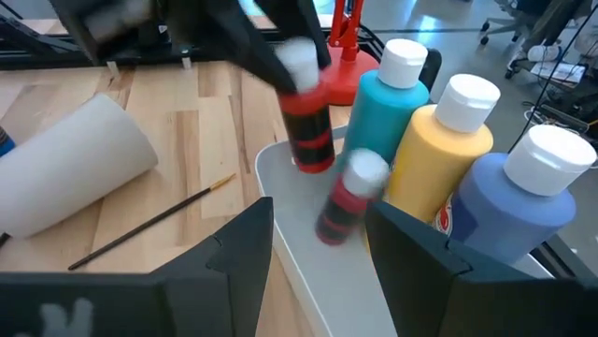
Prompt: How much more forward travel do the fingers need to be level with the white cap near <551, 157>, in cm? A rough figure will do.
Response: 3 cm

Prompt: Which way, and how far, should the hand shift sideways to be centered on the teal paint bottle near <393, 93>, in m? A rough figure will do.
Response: right by 0.06 m

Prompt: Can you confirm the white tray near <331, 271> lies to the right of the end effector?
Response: yes

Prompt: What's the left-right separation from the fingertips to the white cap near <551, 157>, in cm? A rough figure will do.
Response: right by 10 cm

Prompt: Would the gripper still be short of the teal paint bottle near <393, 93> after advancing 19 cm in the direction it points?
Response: no

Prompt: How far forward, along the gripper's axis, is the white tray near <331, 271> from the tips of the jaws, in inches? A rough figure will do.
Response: 5 in

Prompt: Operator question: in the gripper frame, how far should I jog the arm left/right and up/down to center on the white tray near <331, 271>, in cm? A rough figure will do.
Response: right by 2 cm and down by 12 cm

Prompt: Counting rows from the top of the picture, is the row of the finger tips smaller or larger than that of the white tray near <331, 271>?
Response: smaller

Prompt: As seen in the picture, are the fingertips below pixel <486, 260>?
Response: no

